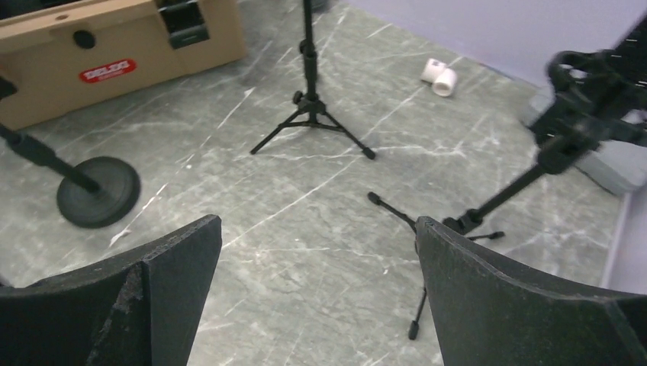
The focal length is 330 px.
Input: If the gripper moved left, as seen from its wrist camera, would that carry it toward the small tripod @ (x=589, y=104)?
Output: no
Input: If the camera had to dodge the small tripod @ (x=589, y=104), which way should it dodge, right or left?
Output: left
